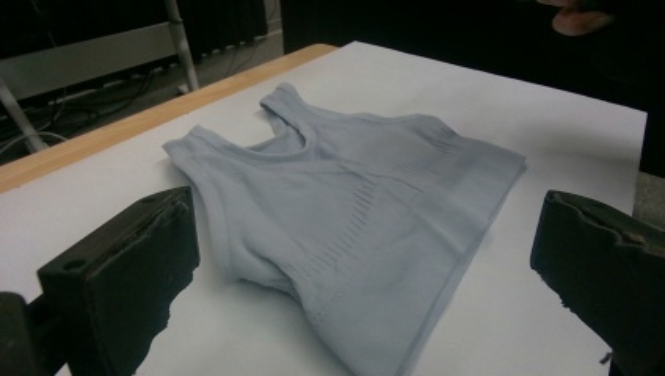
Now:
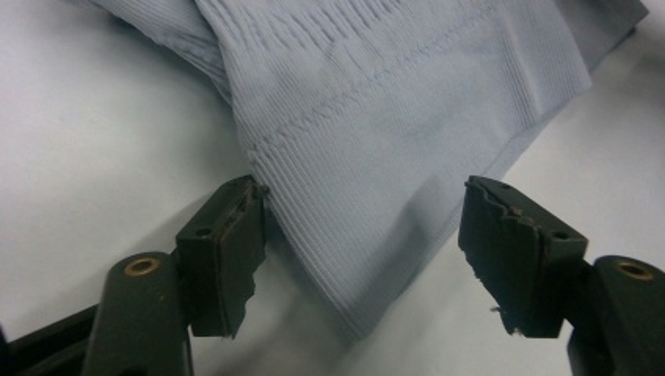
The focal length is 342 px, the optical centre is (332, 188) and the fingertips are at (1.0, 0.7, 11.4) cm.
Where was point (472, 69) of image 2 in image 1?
[410, 244]
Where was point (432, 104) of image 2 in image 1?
[392, 271]
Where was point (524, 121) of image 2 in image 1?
[455, 257]
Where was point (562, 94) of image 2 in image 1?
[472, 235]
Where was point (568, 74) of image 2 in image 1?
[469, 224]
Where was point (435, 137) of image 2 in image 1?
[401, 285]
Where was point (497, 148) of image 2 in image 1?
[444, 277]
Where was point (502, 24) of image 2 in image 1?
[419, 215]
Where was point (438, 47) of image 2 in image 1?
[387, 242]
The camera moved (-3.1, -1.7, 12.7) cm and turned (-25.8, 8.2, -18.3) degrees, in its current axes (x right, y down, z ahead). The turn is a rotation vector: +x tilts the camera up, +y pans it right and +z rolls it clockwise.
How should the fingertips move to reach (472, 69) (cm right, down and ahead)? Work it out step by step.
In image 1: (410, 244)
Lens distortion: small
Corrected for the turn = (410, 244) rotated by (25.8, -8.2, 18.3) degrees = (364, 104)
Shift in x = 364 - 472 = -108 px
Pixels from centre = 364 - 332 = 32 px
Depth = (focal length * move right - pixels from centre * move ahead) / shift = (342 * (-3.1) - 32 * 12.7) / (-108) = (-1060.2 - 406.4) / (-108) = -1466.6 / (-108) = 13.6 cm
Right of the camera = (x - centre x) * depth / focal length = (472 - 332) * 13.6 / 342 = 5.6 cm
Down from the camera = (y - centre y) * depth / focal length = (69 - 188) * 13.6 / 342 = -4.7 cm
Offset = (right, down, depth) - fingertips = (5.6, -4.7, 13.6) - (1.0, 0.7, 11.4) = (4.6, -5.4, 2.2) cm
Would closing now pinch that exact spot? no
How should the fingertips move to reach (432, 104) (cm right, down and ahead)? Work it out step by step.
In image 1: (392, 271)
Lens distortion: small
Corrected for the turn = (392, 271) rotated by (25.8, -8.2, 18.3) degrees = (338, 123)
Shift in x = 338 - 432 = -94 px
Pixels from centre = 338 - 332 = 6 px
Depth = (focal length * move right - pixels from centre * move ahead) / shift = (342 * (-3.1) - 6 * 12.7) / (-94) = (-1060.2 - 76.2) / (-94) = -1136.4 / (-94) = 12.1 cm
Right of the camera = (x - centre x) * depth / focal length = (432 - 332) * 12.1 / 342 = 3.5 cm
Down from the camera = (y - centre y) * depth / focal length = (104 - 188) * 12.1 / 342 = -3.0 cm
Offset = (right, down, depth) - fingertips = (3.5, -3.0, 12.1) - (1.0, 0.7, 11.4) = (2.5, -3.7, 0.7) cm
Would closing now pinch that exact spot? no
